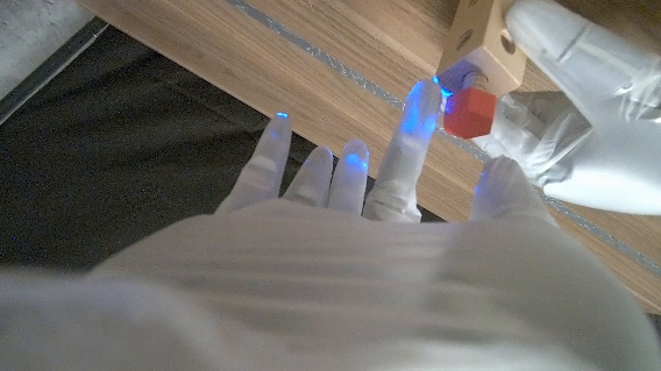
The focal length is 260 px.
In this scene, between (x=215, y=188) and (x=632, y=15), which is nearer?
(x=632, y=15)

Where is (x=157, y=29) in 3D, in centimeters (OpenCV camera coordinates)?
(-31.0, -26.0, 50.3)

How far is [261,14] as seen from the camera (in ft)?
1.177

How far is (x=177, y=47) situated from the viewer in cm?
52.0

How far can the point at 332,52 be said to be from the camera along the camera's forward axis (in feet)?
1.168

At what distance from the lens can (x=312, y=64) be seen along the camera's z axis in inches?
15.46

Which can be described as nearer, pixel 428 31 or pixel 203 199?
pixel 428 31

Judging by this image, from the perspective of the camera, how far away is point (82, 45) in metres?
0.557

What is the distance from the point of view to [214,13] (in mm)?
397

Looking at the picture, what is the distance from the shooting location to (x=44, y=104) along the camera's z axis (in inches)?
20.45

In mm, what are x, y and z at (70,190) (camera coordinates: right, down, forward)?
(-456, 9, 496)

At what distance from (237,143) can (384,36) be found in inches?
15.46

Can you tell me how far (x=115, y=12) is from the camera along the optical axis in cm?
51.5

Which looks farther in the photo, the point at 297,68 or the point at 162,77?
the point at 162,77

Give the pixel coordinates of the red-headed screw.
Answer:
(473,113)

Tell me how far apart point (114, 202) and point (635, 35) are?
2.379 ft

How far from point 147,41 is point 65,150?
24.0cm

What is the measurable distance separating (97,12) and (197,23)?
26.9 cm
